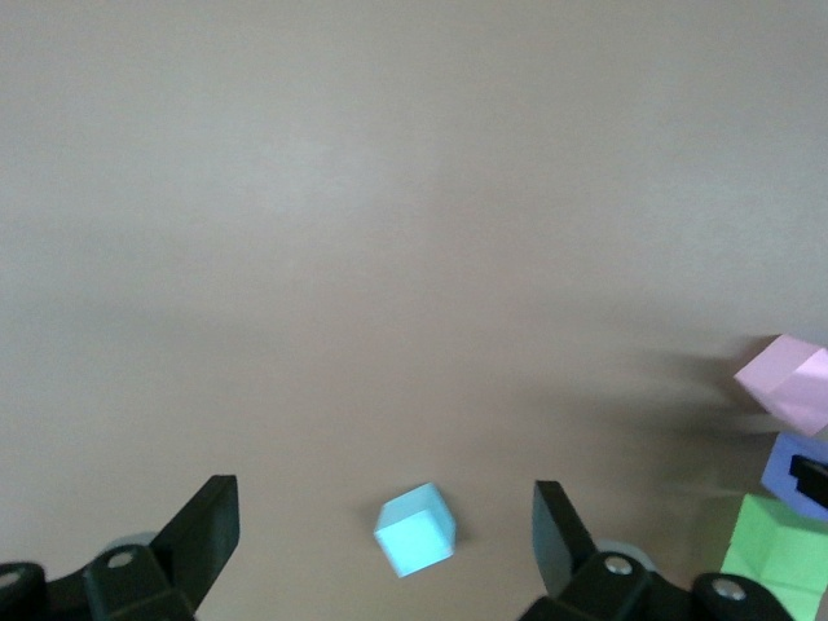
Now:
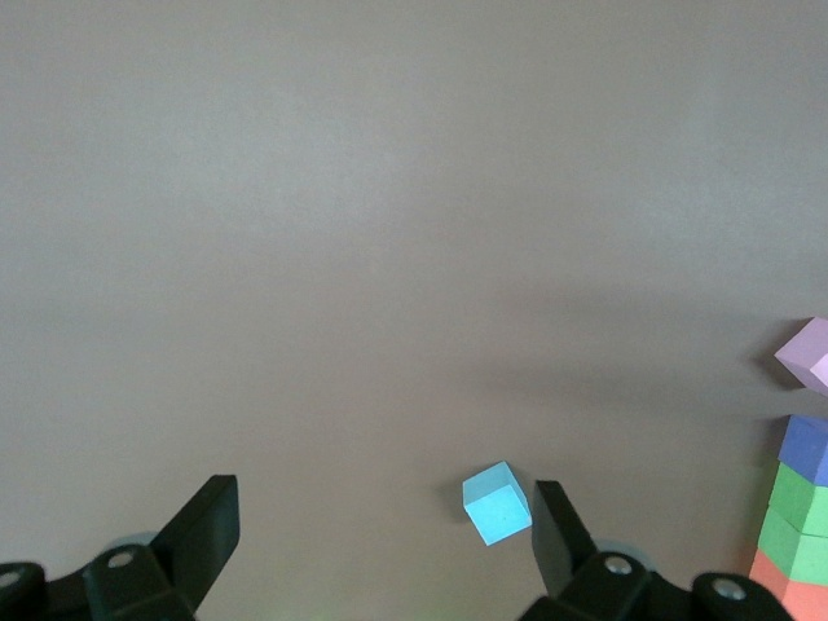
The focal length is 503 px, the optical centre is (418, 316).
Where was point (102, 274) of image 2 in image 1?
[6, 265]
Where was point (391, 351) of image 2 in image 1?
[308, 356]
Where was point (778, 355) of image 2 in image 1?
[738, 376]
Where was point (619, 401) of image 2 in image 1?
[558, 421]
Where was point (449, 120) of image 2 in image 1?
[370, 105]
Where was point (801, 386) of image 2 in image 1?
[763, 412]
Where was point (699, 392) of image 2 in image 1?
[649, 415]
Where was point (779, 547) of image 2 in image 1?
hidden
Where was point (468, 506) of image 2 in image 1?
[382, 532]
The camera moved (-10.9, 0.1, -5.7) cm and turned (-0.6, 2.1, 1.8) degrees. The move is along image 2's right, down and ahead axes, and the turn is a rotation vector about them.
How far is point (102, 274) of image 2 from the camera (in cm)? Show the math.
Same point in image 1: (6, 265)
Lens distortion: small
With the camera's turn undone = (6, 265) rotated by (0.6, -2.1, -1.8) degrees = (-28, 272)
Shift in x = -28 - 102 = -130 px
Pixels from centre = -28 - 418 = -446 px
Depth = (focal length × move right - pixels from centre × move ahead) / shift = (503 × (-10.9) - (-446) × (-5.7)) / (-130) = (-5482.7 - 2542.2) / (-130) = -8024.9 / (-130) = 61.7 cm
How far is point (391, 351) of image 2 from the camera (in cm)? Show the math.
Same point in image 1: (308, 356)
Lens distortion: small
With the camera's turn undone = (308, 356) rotated by (0.6, -2.1, -1.8) degrees = (290, 355)
Shift in x = 290 - 391 = -101 px
Pixels from centre = 290 - 418 = -128 px
Depth = (focal length × move right - pixels from centre × move ahead) / shift = (503 × (-10.9) - (-128) × (-5.7)) / (-101) = (-5482.7 - 729.6) / (-101) = -6212.3 / (-101) = 61.5 cm
